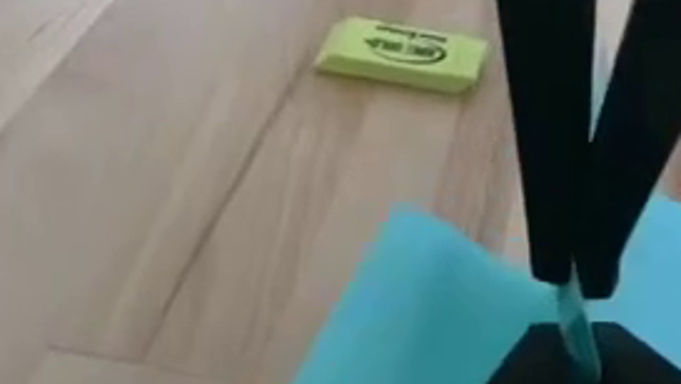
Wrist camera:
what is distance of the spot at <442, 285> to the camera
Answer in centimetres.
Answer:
Approx. 19.2 centimetres.
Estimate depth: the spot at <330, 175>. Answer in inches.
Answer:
Approx. 8.7 inches.
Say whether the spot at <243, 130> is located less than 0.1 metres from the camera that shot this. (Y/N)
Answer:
N.
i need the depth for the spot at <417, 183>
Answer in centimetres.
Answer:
Approx. 21.7 centimetres.
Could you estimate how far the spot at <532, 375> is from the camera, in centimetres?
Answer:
Approx. 8.4 centimetres.
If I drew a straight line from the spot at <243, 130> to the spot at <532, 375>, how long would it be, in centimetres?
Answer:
Approx. 16.2 centimetres.
